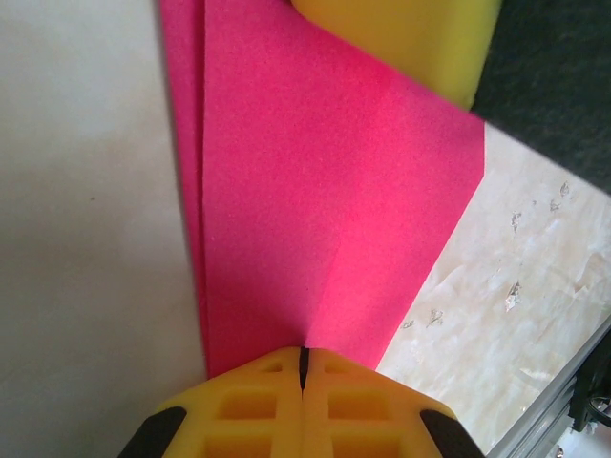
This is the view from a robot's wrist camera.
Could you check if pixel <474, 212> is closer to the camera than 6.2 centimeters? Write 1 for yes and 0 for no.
0
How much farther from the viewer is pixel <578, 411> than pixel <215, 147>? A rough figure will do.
24 centimeters.
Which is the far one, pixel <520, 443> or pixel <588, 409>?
Pixel <588, 409>.
